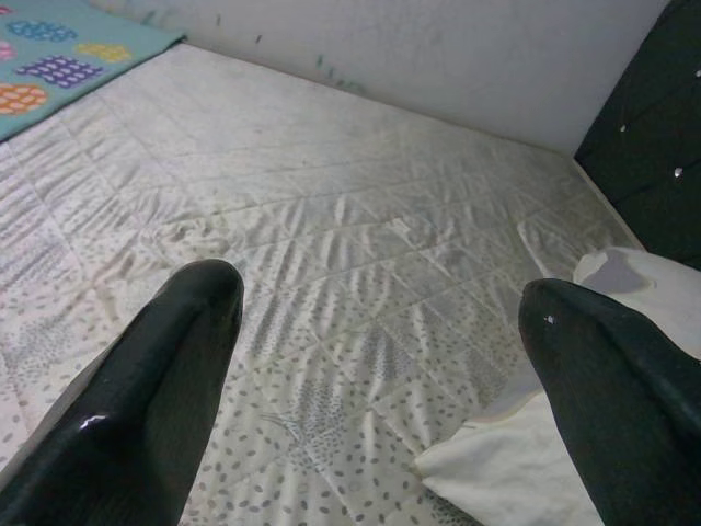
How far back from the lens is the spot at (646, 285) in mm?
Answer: ~593mm
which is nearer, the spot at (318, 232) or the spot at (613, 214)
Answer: the spot at (318, 232)
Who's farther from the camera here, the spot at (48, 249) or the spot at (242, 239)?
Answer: the spot at (242, 239)
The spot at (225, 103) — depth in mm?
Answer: ~1014mm
